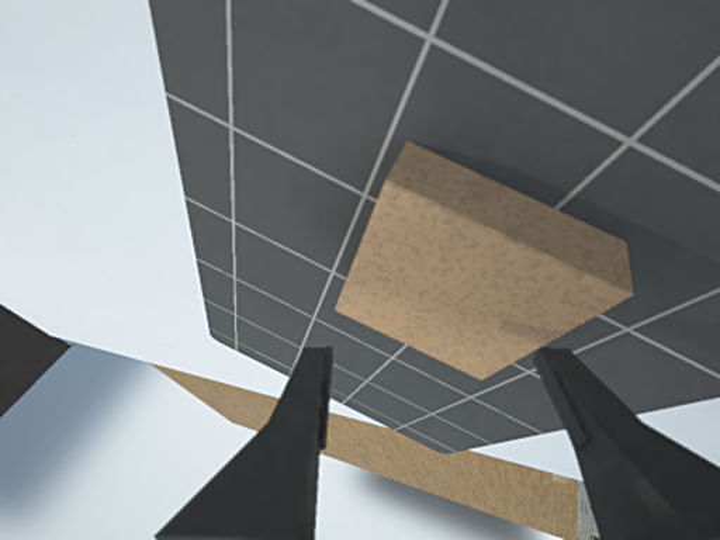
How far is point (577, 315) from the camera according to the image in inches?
4.12

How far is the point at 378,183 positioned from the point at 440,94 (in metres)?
0.04

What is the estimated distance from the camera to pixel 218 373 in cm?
42.0

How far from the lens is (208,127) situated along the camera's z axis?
13.4 centimetres

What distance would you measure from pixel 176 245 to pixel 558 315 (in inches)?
8.14

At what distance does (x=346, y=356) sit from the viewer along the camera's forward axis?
24.4cm

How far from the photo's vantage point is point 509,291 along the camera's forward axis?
0.353 feet

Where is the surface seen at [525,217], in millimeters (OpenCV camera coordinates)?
(47, -15, 100)

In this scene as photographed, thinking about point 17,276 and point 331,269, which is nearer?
point 331,269

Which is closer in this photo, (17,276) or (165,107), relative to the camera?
(165,107)

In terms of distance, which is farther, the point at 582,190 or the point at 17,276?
the point at 17,276

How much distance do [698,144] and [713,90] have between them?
0.48 inches

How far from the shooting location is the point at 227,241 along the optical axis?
0.622ft

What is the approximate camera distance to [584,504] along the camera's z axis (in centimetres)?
101.3

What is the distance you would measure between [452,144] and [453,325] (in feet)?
0.21

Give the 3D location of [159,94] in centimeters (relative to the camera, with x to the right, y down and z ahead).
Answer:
(-7.5, -6.5, 13.1)

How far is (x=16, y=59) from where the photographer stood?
0.478 ft
